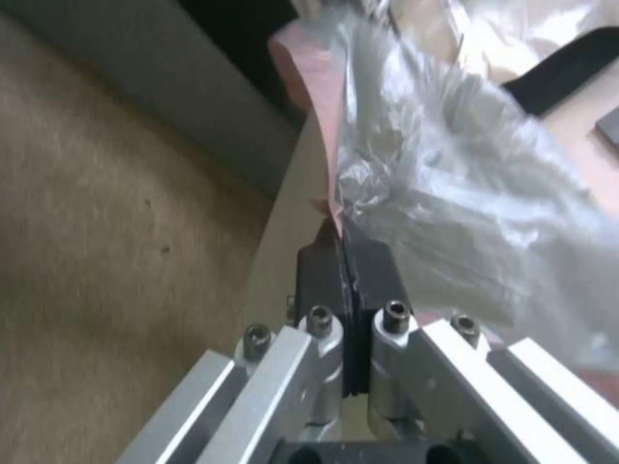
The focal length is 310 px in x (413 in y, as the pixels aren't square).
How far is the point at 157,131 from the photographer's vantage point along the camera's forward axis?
621mm

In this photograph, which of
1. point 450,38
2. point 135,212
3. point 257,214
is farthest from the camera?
point 257,214

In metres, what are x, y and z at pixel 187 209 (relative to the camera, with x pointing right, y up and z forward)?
(-0.244, 0.035, 0.615)

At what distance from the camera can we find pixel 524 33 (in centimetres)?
44.5

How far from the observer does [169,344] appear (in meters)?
0.49

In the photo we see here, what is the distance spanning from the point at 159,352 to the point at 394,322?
0.48m

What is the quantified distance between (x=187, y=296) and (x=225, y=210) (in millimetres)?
193

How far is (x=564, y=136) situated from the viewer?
474mm

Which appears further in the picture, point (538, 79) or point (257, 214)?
point (257, 214)

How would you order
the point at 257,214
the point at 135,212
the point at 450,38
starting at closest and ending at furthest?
the point at 450,38, the point at 135,212, the point at 257,214

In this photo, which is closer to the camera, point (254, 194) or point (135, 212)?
point (135, 212)

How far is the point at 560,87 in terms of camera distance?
0.48 meters

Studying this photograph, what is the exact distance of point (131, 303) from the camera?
470mm

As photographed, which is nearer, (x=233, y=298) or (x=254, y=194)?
(x=233, y=298)

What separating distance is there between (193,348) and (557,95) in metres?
0.67

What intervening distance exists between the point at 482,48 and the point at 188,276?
549mm

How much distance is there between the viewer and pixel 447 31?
1.363ft

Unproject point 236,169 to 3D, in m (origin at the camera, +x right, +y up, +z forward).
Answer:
(-0.176, 0.112, 0.745)

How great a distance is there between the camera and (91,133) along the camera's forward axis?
0.52m

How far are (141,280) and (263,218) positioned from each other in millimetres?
338

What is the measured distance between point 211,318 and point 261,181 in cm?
30.5

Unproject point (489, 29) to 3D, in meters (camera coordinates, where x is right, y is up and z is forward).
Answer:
(0.258, 0.220, 0.447)

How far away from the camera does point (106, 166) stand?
1.684 feet
